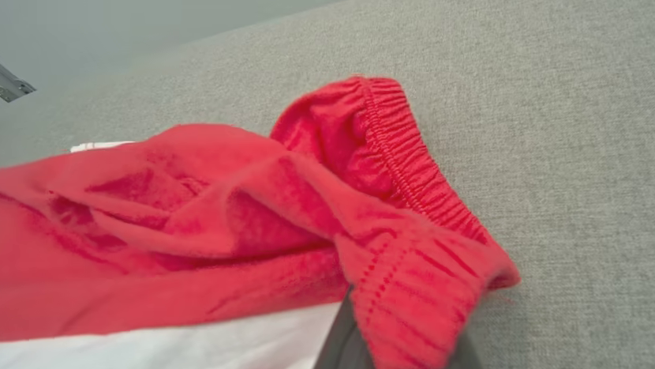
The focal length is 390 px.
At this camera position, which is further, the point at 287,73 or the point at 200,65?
the point at 200,65

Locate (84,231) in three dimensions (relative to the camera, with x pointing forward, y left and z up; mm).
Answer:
(152, 87, -17)

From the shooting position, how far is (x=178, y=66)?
36.4 centimetres

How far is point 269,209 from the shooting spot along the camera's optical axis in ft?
0.38

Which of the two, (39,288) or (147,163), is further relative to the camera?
(147,163)

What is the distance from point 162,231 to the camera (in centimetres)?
13.3

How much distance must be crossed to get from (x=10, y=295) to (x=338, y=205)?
0.381ft

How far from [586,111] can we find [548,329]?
0.335 ft

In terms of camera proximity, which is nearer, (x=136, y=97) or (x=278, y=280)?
(x=278, y=280)

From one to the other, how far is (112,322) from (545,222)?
150mm

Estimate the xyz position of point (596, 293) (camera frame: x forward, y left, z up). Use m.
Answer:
(0.121, -0.093, -0.038)

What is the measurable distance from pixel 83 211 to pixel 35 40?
0.96 m

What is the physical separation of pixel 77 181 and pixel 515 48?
0.21 metres

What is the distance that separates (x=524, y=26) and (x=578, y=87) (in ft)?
0.20

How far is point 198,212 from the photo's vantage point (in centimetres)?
13.1

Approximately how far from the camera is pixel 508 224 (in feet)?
0.48

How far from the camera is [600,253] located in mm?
127

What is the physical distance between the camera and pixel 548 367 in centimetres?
11.5

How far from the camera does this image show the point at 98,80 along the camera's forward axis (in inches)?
16.56

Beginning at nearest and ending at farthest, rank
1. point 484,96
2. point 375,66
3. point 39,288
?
point 39,288, point 484,96, point 375,66

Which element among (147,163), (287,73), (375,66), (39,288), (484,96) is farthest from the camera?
(287,73)

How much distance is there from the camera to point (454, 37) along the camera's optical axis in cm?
23.2

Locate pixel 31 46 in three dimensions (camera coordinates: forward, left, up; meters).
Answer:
(0.917, 0.627, 0.294)
